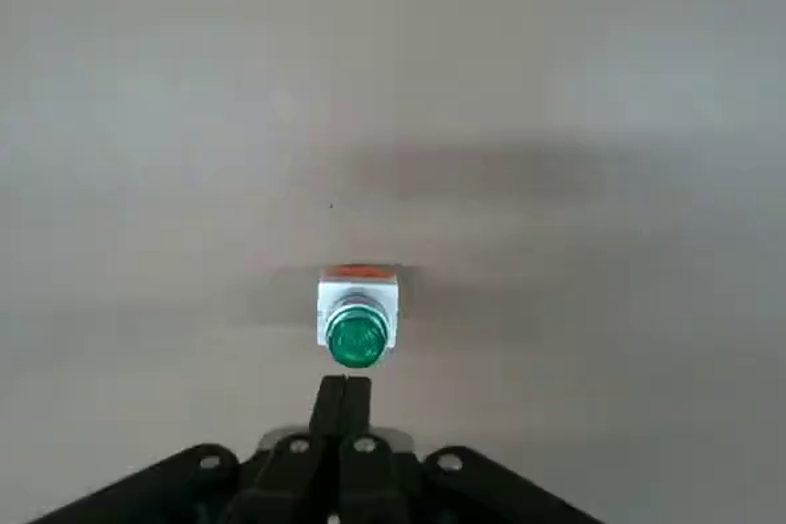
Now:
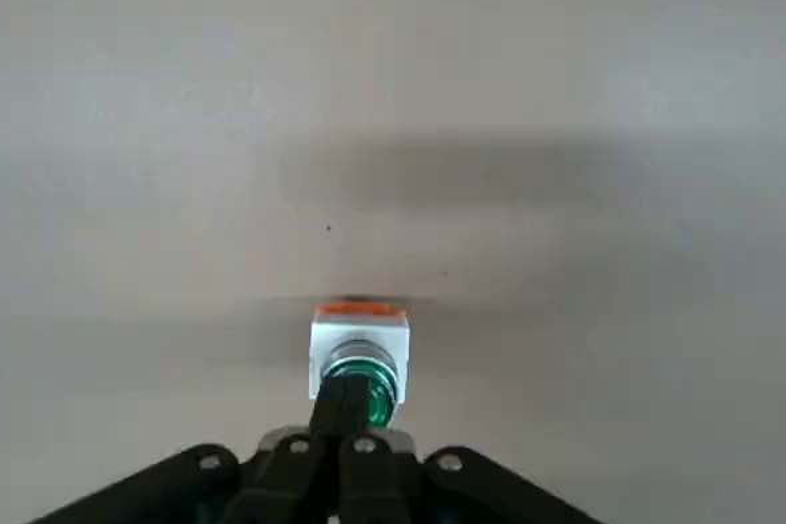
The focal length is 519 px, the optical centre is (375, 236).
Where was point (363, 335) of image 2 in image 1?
[361, 290]
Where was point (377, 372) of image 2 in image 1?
[372, 317]
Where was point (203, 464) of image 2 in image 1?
on the gripper
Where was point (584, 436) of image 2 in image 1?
[551, 382]
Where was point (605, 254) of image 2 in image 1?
[564, 225]
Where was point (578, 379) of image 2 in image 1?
[545, 333]
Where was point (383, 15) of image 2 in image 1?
[373, 27]
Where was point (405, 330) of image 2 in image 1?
[395, 286]
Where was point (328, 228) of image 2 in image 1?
[330, 206]
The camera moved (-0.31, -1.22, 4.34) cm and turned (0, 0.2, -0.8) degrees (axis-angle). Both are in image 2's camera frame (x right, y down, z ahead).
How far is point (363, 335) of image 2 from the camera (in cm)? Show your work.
Same point in image 1: (361, 290)
Lens distortion: small
Without the rotation = (361, 290) rotated by (0, -0.2, 0.8) degrees = (358, 290)
Disparity in y = 290 − 335 = -45 px
Pixels from centre = 290 − 236 = 54 px
Depth = (focal length × move down − pixels from centre × move ahead) / disparity = (519 × (-1.22) − 54 × 4.34) / (-45) = (-633.18 − 234.36) / (-45) = -867.54 / (-45) = 19.3 cm
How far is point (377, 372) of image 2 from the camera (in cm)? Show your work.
Same point in image 1: (372, 317)
Lens distortion: small
Without the rotation = (372, 317) rotated by (0, -0.2, 0.8) degrees = (369, 317)
Disparity in y = 317 − 372 = -55 px
Pixels from centre = 317 − 236 = 81 px
Depth = (focal length × move down − pixels from centre × move ahead) / disparity = (519 × (-1.22) − 81 × 4.34) / (-55) = (-633.18 − 351.54) / (-55) = -984.72 / (-55) = 17.9 cm
